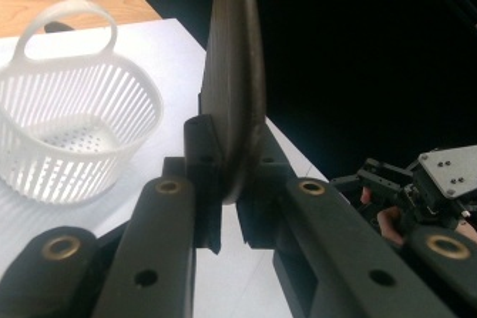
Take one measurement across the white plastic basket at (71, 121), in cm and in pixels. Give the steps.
True size ~ 14.8 cm
Opposite edges: (11, 185), (113, 48)
Size in the image = sqrt((113 - 11)**2 + (185 - 48)**2) = 171 px
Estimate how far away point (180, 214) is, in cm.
7.0
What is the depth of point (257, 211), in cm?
8.6
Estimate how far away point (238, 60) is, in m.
0.071
